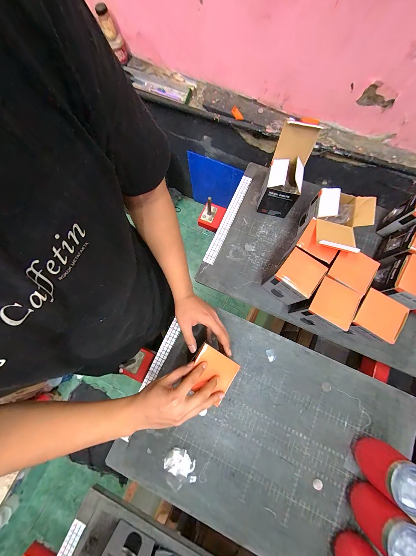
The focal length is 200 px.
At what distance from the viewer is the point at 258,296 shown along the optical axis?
0.570m

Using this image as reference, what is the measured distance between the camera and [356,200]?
0.503m

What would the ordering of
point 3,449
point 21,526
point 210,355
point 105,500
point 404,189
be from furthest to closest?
point 21,526 → point 404,189 → point 105,500 → point 210,355 → point 3,449

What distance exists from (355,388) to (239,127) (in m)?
1.051

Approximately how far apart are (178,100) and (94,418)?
1.255 meters

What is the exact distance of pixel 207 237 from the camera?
59.31 inches

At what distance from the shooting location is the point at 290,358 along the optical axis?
1.724 ft

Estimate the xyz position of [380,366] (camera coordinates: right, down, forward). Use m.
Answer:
(0.474, 0.244, 0.558)

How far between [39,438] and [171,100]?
128.4cm

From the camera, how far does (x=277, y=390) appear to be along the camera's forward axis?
1.674 feet

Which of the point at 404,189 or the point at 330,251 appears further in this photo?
the point at 404,189

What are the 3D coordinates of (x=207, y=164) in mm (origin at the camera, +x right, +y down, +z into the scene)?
(-2, -672, 1202)

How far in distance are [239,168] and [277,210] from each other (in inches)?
26.22

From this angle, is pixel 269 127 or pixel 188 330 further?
pixel 269 127

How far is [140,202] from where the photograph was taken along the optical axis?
35.8 centimetres

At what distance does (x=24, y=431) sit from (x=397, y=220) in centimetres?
89.2

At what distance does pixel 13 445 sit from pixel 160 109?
1327 millimetres

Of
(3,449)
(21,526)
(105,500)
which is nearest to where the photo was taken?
(3,449)

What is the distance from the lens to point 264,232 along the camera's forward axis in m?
0.620

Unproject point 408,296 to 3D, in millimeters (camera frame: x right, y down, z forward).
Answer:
(457, 43, 462)

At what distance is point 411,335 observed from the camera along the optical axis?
52.6cm

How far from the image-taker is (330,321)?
0.439 metres

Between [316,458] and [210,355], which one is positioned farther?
[316,458]
